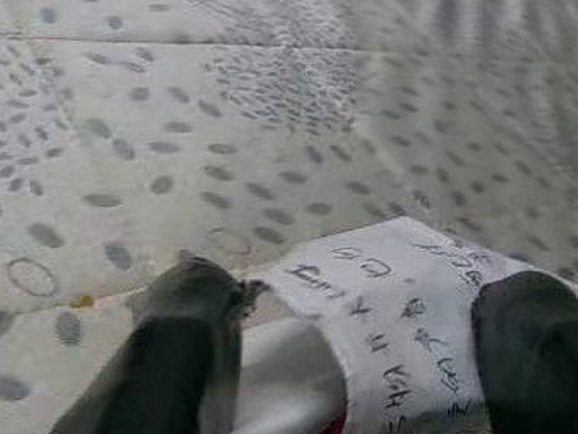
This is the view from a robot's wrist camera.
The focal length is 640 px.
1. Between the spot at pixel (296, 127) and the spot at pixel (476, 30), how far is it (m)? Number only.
0.197
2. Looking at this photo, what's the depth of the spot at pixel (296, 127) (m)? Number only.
0.226
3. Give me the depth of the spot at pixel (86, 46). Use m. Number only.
0.214
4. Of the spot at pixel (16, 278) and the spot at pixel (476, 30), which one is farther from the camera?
spot at pixel (476, 30)
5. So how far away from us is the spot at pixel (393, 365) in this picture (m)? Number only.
0.087
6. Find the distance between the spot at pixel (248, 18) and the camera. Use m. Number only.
0.273
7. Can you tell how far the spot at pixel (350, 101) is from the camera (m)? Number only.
0.255
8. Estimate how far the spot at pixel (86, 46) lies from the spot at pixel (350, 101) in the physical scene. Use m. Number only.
0.099
